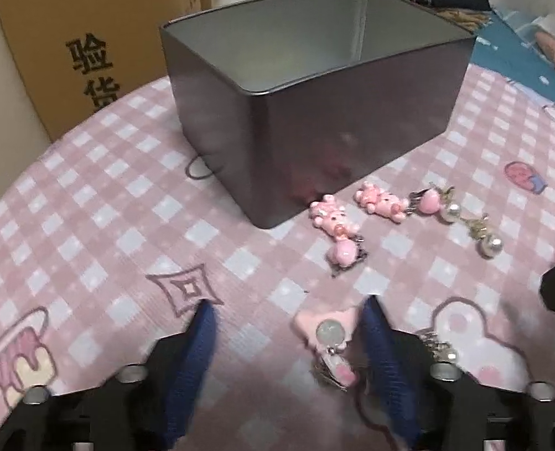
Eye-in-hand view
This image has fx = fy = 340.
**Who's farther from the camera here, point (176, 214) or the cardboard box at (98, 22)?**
The cardboard box at (98, 22)

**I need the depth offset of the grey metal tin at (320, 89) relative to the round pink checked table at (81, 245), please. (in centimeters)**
-3.9 cm

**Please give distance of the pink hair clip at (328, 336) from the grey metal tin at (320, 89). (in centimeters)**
8.8 cm

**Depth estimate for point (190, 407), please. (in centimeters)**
8.0 cm

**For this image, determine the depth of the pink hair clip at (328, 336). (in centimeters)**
12.1 cm

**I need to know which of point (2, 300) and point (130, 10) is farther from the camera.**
Point (130, 10)

